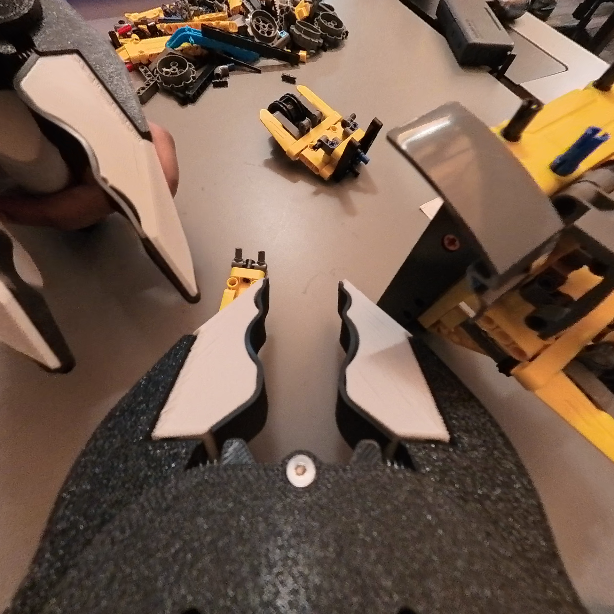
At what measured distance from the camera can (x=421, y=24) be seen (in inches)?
13.92

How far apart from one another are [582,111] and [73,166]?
0.690 feet

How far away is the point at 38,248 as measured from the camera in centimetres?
18.5

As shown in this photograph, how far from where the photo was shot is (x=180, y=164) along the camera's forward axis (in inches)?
8.88

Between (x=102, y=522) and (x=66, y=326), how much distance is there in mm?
166

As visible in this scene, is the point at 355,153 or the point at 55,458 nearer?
the point at 55,458

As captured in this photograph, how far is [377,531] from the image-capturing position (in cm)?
4.4

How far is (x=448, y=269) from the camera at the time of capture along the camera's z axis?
0.111 metres

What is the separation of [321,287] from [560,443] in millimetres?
174

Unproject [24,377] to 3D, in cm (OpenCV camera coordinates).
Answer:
(-16.6, 4.2, 15.1)

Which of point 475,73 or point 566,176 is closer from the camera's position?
point 566,176

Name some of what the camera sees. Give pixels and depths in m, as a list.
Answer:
- grey table (299,226): 0.207 m
- black wheel (290,107): 0.223 m

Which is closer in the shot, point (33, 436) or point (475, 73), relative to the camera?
point (33, 436)

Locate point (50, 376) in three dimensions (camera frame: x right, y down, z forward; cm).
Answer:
(-15.2, 4.1, 15.2)

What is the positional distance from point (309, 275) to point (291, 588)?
165mm

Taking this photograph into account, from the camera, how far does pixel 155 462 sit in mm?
57

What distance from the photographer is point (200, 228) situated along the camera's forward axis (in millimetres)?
201

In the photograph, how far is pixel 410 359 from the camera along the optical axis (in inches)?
3.29
